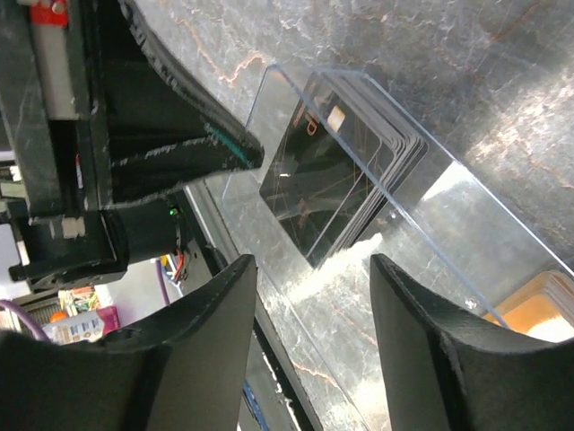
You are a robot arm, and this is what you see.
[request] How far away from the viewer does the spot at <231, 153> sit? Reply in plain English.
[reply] It's about 19.4 centimeters away.
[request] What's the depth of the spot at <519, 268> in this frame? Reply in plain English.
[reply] About 16.3 centimeters.
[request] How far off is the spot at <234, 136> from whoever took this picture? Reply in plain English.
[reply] Roughly 18.7 centimeters from the viewpoint.
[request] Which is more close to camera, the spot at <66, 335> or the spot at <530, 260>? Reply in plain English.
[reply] The closer one is the spot at <530, 260>.
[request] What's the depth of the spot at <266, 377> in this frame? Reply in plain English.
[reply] The camera is 36.0 centimeters from the spot at <266, 377>.
